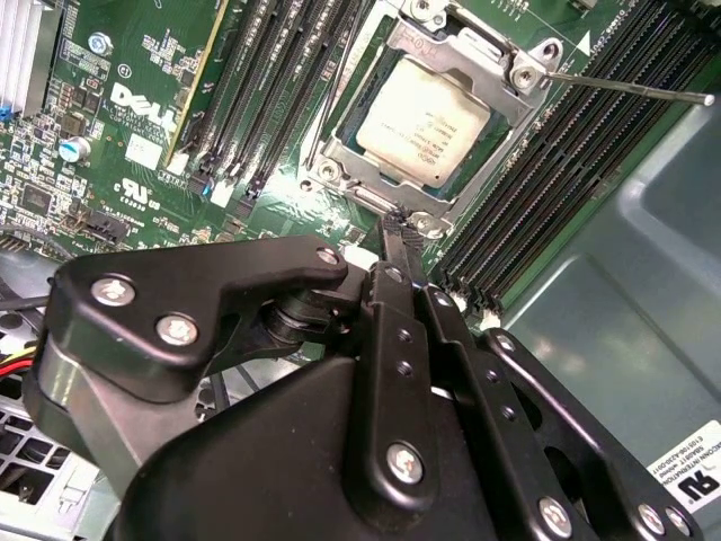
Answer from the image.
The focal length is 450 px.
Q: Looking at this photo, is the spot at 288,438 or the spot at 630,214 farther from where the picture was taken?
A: the spot at 630,214
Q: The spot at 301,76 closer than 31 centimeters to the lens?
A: yes
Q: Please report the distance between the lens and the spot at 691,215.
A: 16 centimeters
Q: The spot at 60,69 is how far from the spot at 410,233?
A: 15 centimeters
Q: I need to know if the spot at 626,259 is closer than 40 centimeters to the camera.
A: yes
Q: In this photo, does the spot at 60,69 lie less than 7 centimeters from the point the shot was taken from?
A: no
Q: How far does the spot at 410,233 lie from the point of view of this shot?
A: 17 centimeters
